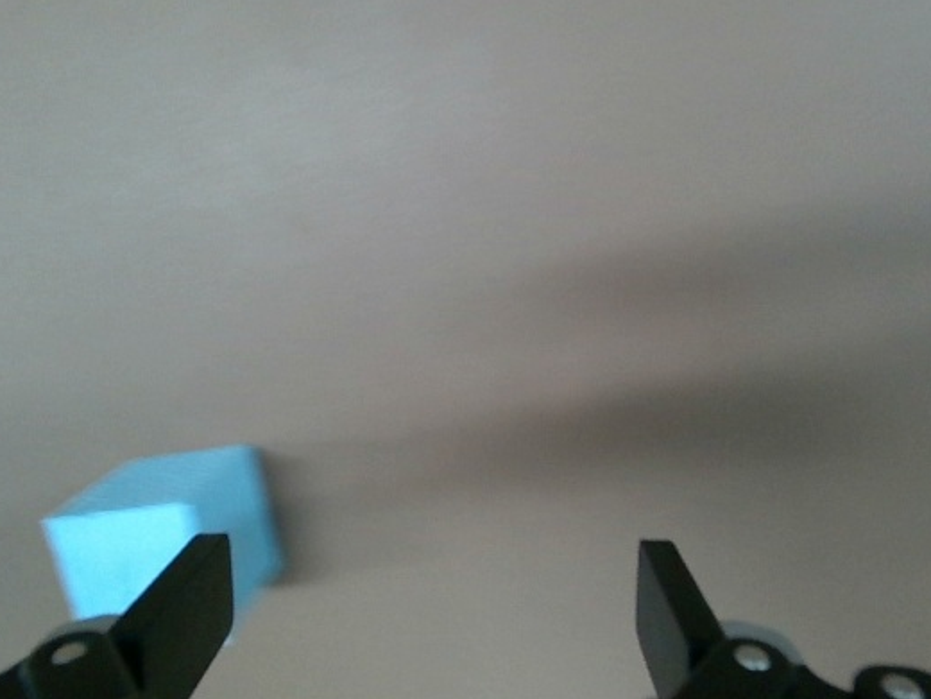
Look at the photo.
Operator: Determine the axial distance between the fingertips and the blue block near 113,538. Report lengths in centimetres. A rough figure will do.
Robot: 9 centimetres
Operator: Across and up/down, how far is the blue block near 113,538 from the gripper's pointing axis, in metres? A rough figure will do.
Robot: left by 0.13 metres, then down by 0.04 metres
